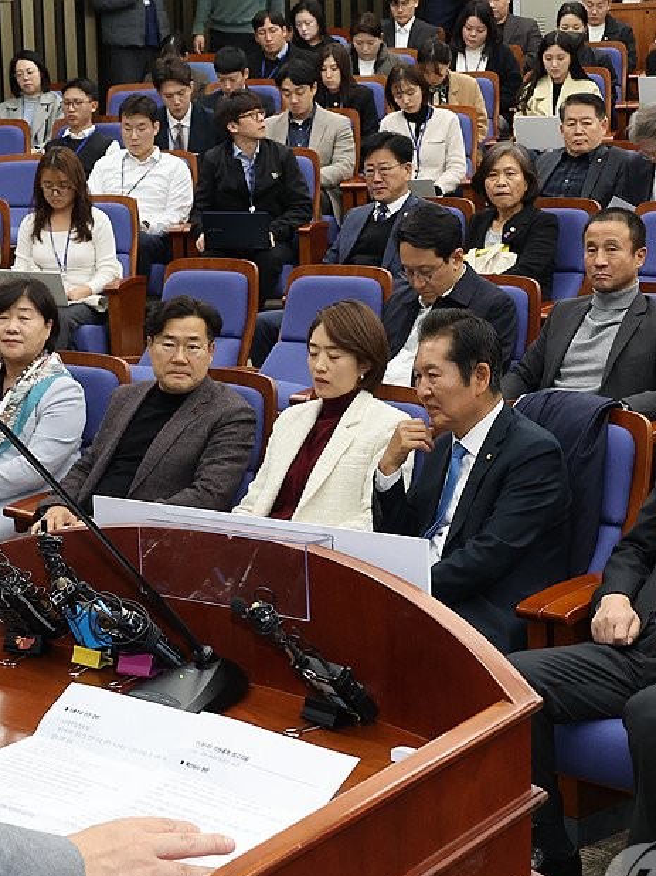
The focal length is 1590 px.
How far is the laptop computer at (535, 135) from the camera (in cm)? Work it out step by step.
Edges: (513, 133), (560, 133)
Actual span ≈ 20.6 cm
Apparent span = 560 − 513 = 47 px
Distance from the camera = focal length × actual span ÷ apparent span = 1590 × 20.6 ÷ 47 = 696.9 cm
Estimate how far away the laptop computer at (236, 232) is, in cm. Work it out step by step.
Edges: (201, 232), (271, 232)
Actual span ≈ 28.5 cm
Apparent span = 271 − 201 = 70 px
Distance from the camera = focal length × actual span ÷ apparent span = 1590 × 28.5 ÷ 70 = 647.4 cm
